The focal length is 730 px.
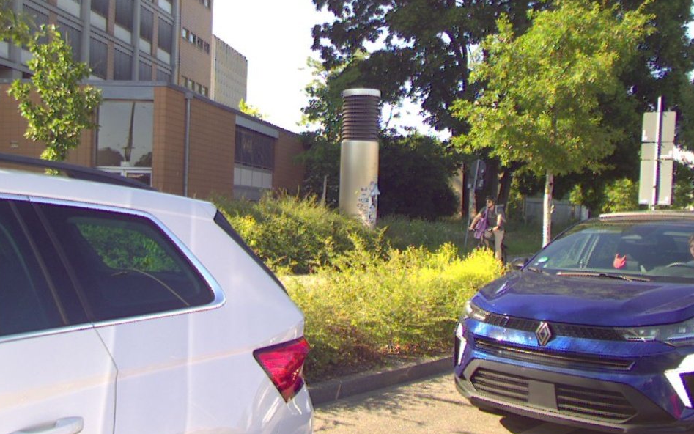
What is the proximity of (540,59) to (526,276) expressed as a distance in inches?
271

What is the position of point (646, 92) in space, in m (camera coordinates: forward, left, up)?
(35.04, -12.78, 5.25)

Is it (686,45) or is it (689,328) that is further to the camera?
(686,45)

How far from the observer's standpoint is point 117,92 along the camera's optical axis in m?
22.3

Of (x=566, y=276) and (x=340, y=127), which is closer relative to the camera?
(x=566, y=276)

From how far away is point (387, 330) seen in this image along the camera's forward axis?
25.3 feet

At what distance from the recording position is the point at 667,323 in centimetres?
503

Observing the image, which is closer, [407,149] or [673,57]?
[673,57]

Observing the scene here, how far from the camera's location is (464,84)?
32144 millimetres

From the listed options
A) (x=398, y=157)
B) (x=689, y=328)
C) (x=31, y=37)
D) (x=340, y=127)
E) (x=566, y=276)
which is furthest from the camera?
(x=398, y=157)

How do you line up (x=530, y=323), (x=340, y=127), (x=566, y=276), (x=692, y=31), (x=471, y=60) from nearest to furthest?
(x=530, y=323), (x=566, y=276), (x=471, y=60), (x=340, y=127), (x=692, y=31)

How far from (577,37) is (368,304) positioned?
6.25 m

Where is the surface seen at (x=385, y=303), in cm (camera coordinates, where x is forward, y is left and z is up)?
(796, -37, -88)

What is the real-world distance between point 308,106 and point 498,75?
1126 cm

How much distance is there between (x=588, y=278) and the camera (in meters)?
5.54

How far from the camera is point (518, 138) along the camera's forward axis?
12.1m

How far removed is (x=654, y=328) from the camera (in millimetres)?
4895

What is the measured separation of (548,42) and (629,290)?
7.76m

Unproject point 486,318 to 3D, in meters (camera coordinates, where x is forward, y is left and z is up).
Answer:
(5.43, -0.95, -0.69)

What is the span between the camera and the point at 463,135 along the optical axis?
41.7 ft

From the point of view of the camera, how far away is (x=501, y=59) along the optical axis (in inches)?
456

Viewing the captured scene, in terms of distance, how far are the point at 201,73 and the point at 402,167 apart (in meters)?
24.1

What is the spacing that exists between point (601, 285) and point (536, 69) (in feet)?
22.9
